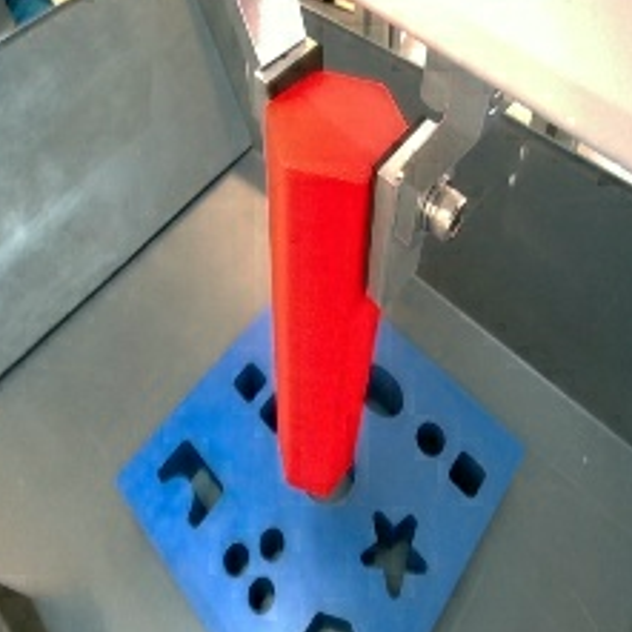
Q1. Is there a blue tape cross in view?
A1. Nope.

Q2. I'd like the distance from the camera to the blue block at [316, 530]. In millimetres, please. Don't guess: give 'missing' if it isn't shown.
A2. 324 mm.

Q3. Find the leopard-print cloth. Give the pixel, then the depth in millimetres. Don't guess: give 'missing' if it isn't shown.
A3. missing

